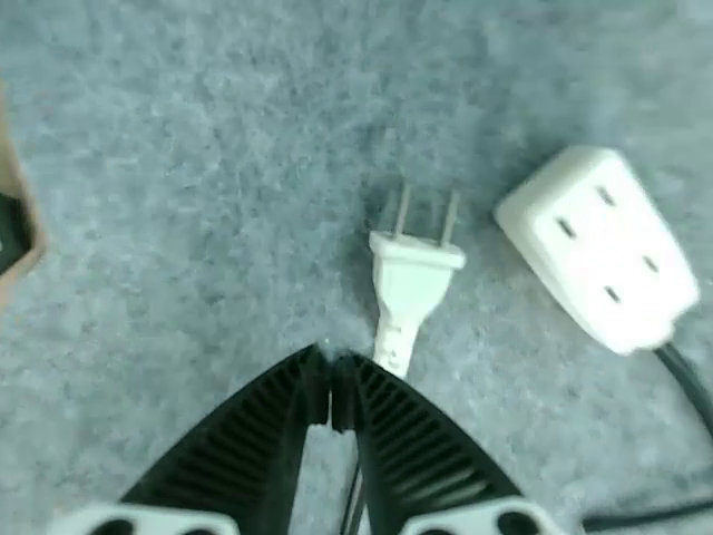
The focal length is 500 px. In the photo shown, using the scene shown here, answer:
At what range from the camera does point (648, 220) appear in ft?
0.411

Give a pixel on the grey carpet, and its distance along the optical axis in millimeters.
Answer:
(168,134), 128 millimeters

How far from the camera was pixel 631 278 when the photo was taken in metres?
0.128

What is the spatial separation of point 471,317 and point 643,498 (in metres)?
0.086

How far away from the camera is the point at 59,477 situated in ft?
0.467

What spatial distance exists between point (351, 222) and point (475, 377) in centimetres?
5.9

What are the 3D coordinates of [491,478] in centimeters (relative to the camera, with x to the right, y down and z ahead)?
(2.1, 3.5, 8.5)

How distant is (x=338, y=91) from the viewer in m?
0.132

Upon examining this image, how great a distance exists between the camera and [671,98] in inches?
5.52

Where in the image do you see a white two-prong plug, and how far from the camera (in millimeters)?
(412, 273), 136 millimeters

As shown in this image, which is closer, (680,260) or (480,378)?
(680,260)

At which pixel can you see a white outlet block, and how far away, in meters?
(596, 251), 0.126 meters

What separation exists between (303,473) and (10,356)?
3.40 inches

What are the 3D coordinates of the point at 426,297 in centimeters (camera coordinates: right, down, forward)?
(1.6, 0.8, 13.8)

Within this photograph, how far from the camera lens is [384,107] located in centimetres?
13.4

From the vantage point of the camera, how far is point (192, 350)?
0.139 meters

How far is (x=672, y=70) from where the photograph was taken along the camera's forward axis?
139mm

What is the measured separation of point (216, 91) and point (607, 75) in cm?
10.5

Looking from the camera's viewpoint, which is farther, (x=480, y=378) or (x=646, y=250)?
(x=480, y=378)
